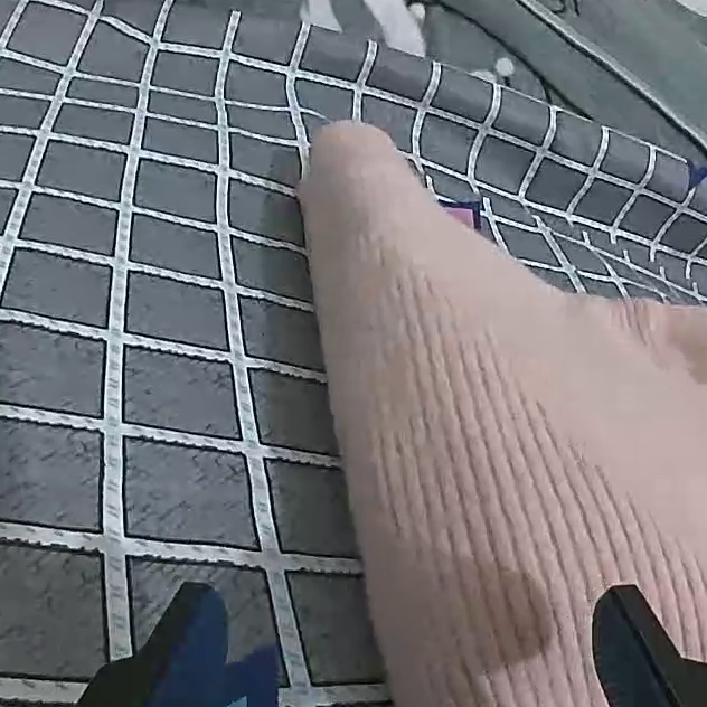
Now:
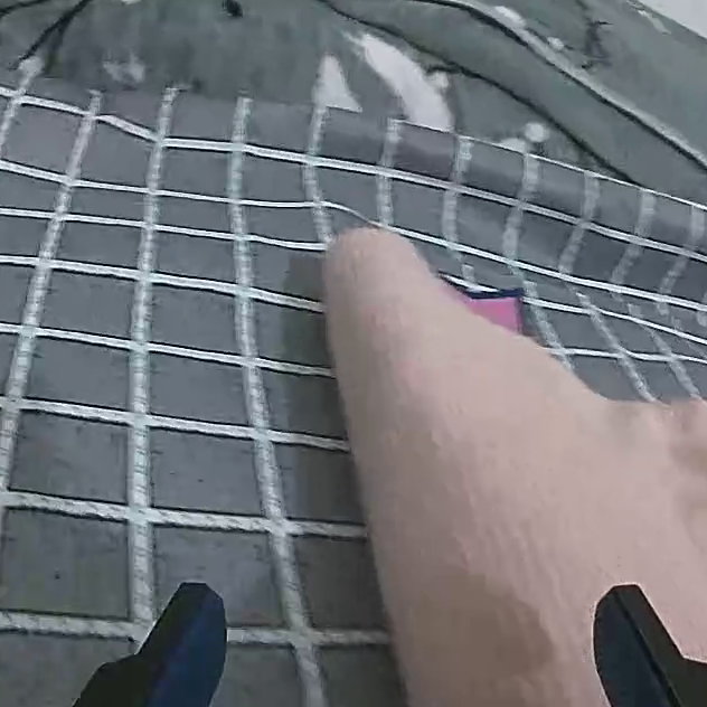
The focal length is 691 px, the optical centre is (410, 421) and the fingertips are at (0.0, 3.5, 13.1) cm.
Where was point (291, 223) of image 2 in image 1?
[271, 123]
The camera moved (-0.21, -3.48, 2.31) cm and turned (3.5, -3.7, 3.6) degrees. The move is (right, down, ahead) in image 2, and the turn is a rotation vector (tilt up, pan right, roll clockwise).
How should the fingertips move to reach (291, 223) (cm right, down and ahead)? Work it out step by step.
In image 1: (271, 123)
Lens distortion: too large to triangulate
Estimated depth ≈ 32.6 cm
Right of the camera ≈ -5.9 cm
Down from the camera ≈ -9.7 cm
Offset = (right, down, depth) - fingertips = (-5.9, -9.7, 32.6) - (0.0, 3.5, 13.1) = (-5.9, -13.2, 19.5) cm
Between the fingers? no
